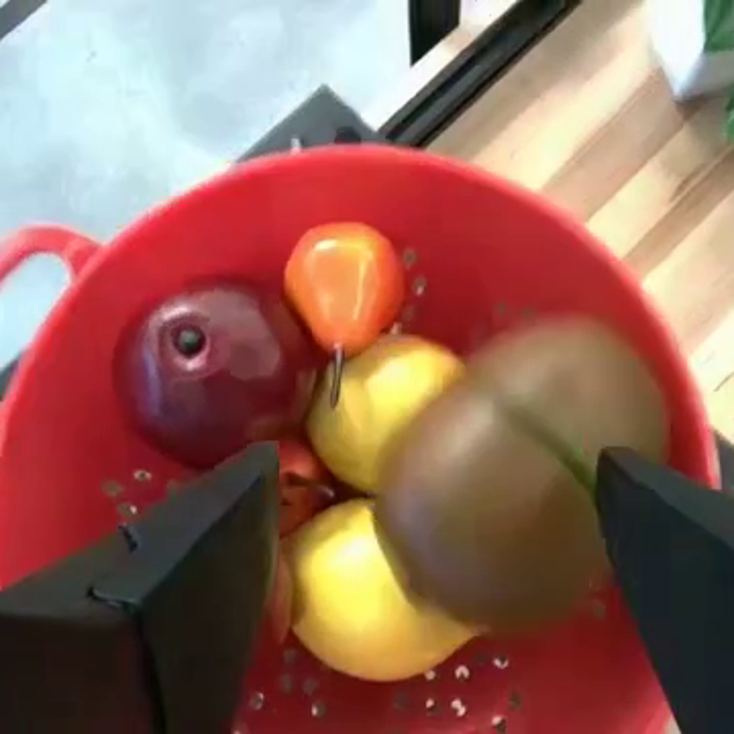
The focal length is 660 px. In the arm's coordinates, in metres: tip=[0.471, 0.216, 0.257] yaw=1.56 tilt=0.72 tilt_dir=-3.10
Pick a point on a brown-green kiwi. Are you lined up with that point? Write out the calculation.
Brown-green kiwi: pixel (518, 500)
Spot straight below the gripper: (439, 512)
Error right in the image ≈ 0.015 m
Error up in the image ≈ 0.002 m
Image right, in the arm's axes = (cos(yaw), sin(yaw)) = (cos(1.56), sin(1.56)) = (0.011, 1.000)
Image up, in the arm's axes = (-sin(yaw), cos(yaw)) = (-1.000, 0.011)
Move = error right × image right + error up × image up = 0.015 × (0.011, 1.000) + 0.002 × (-1.000, 0.011) = (-0.002, 0.015) m
New position = tip + move = (0.471, 0.216) + (-0.002, 0.015) = (0.469, 0.231) m
Length of the move = √((-0.002)² + 0.015²) = 0.015 m
Lined up (within 0.02 m)? 0.015 < 0.02, so yes
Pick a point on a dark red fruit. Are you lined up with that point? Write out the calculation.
Dark red fruit: pixel (211, 368)
Spot straight below the gripper: (439, 512)
Error right in the image ≈ -0.048 m
Error up in the image ≈ 0.031 m
Image right, in the arm's axes = (cos(yaw), sin(yaw)) = (cos(1.56), sin(1.56)) = (0.011, 1.000)
Image up, in the arm's axes = (-sin(yaw), cos(yaw)) = (-1.000, 0.011)
Move = error right × image right + error up × image up = -0.048 × (0.011, 1.000) + 0.031 × (-1.000, 0.011) = (-0.032, -0.048) m
New position = tip + move = (0.471, 0.216) + (-0.032, -0.048) = (0.439, 0.168) m
Length of the move = √((-0.032)² + (-0.048)²) = 0.058 m
Lined up (within 0.02 m)? 0.058 ≥ 0.02, so no
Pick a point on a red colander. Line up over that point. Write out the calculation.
Red colander: pixel (31, 441)
Spot straight below the gripper: (439, 512)
Error right in the image ≈ -0.092 m
Error up in the image ≈ 0.019 m
Image right, in the arm's axes = (cos(yaw), sin(yaw)) = (cos(1.56), sin(1.56)) = (0.011, 1.000)
Image up, in the arm's axes = (-sin(yaw), cos(yaw)) = (-1.000, 0.011)
Move = error right × image right + error up × image up = -0.092 × (0.011, 1.000) + 0.019 × (-1.000, 0.011) = (-0.020, -0.092) m
New position = tip + move = (0.471, 0.216) + (-0.020, -0.092) = (0.451, 0.124) m
Length of the move = √((-0.020)² + (-0.092)²) = 0.094 m
Lined up before moving (within 0.02 m)? 0.094 ≥ 0.02, so no
